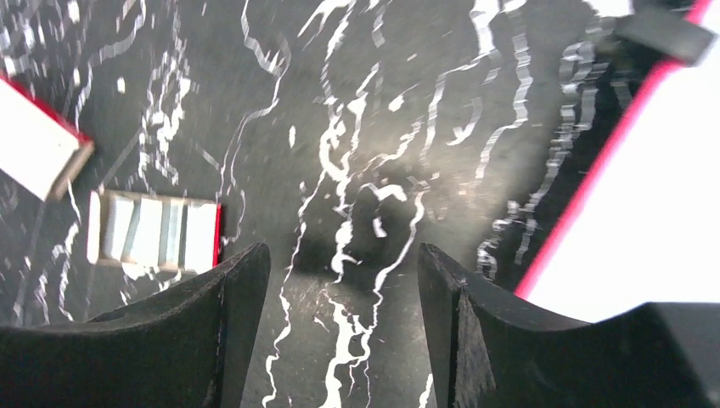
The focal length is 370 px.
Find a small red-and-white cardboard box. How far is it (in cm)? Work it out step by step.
Location: (46, 149)
Edges: (5, 172), (51, 108)
Span in the image = √((51 − 5)² + (172 − 108)²) = 79 px
True span ≈ 4.3 cm
Distance from the camera = focal length × true span / span in the image = 370 × 4.3 / 79 = 20.1 cm
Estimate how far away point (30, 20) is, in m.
0.207
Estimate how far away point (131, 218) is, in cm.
20.9
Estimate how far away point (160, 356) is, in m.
0.068
